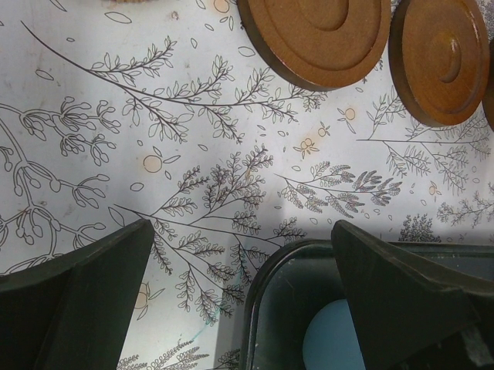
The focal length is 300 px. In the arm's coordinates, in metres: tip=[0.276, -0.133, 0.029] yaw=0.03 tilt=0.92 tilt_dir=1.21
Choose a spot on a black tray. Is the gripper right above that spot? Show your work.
Black tray: pixel (297, 281)
Where the gripper would land: (225, 220)
Gap right in the picture ≈ 0.049 m
Gap up in the picture ≈ -0.042 m
Picture right, in the arm's axes = (cos(yaw), sin(yaw)) = (cos(0.03), sin(0.03)) = (1.000, 0.030)
Picture up, in the arm's axes = (-sin(yaw), cos(yaw)) = (-0.030, 1.000)
Move = gap right × picture right + gap up × picture up = 0.049 × (1.000, 0.030) + (-0.042) × (-0.030, 1.000) = (0.050, -0.041) m
Target = tip + move = (0.276, -0.133) + (0.050, -0.041) = (0.326, -0.174) m
Distance to move = √(0.050² + (-0.041)²) = 0.065 m
Lined up (within 0.02 m)? 0.065 ≥ 0.02, so no
